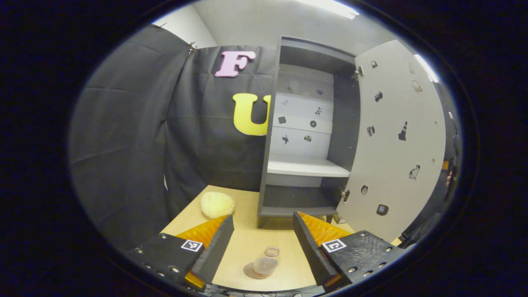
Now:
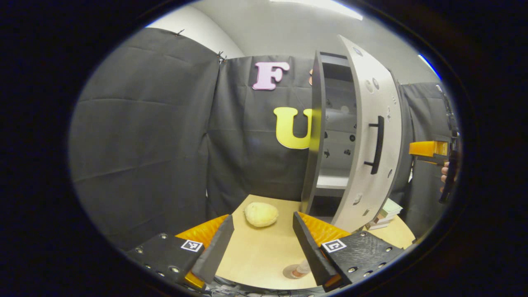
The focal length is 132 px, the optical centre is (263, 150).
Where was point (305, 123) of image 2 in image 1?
[265, 109]
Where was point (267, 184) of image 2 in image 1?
[224, 173]
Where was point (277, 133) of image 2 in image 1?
[235, 119]
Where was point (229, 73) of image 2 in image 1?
[195, 61]
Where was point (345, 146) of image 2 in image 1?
[305, 132]
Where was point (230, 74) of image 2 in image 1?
[195, 62]
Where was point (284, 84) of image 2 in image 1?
[246, 72]
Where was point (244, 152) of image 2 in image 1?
[201, 140]
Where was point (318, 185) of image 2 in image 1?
[268, 172]
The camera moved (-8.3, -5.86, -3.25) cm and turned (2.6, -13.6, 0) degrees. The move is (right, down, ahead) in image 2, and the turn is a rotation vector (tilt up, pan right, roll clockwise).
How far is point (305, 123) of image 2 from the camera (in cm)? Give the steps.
In image 1: (265, 109)
Lens distortion: too large to triangulate
Depth ≈ 84.8 cm
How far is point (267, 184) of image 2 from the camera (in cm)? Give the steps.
In image 1: (224, 173)
Lens distortion: too large to triangulate
Depth ≈ 91.0 cm
